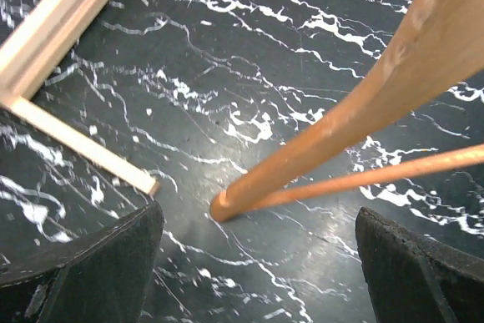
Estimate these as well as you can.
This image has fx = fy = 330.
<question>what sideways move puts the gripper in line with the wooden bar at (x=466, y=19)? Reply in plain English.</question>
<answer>The arm's lateral step to align the jaws with the wooden bar at (x=466, y=19) is 5.6 centimeters right.</answer>
